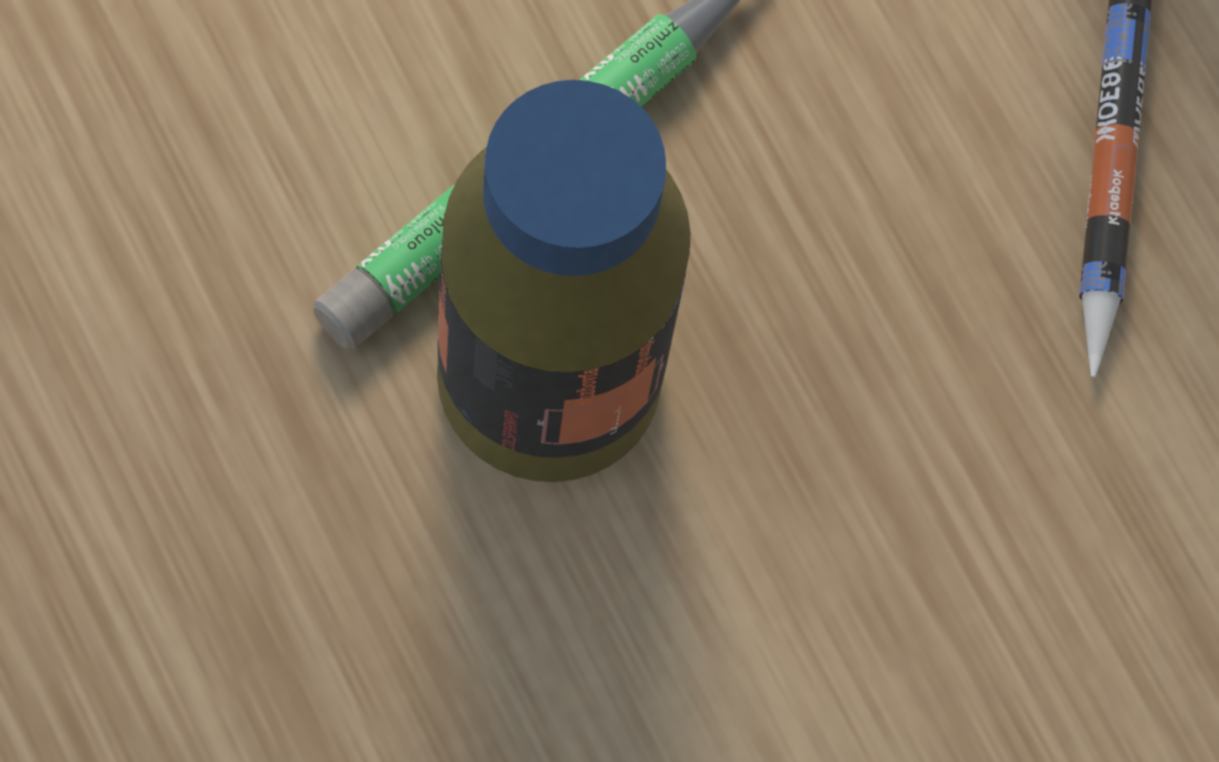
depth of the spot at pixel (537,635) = 693 millimetres.
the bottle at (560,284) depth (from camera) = 622 millimetres.
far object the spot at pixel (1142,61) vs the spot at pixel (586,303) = The spot at pixel (1142,61).
